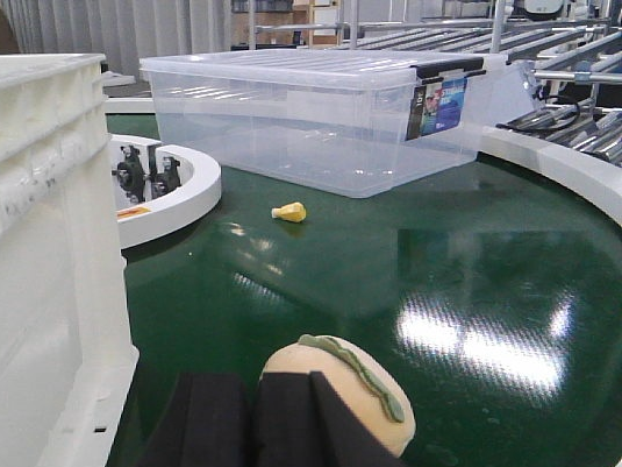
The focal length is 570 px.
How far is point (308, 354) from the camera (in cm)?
34.1
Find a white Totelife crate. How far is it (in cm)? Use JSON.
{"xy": [336, 121], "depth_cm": 83.9}
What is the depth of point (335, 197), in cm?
87.0
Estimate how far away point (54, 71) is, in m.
0.27
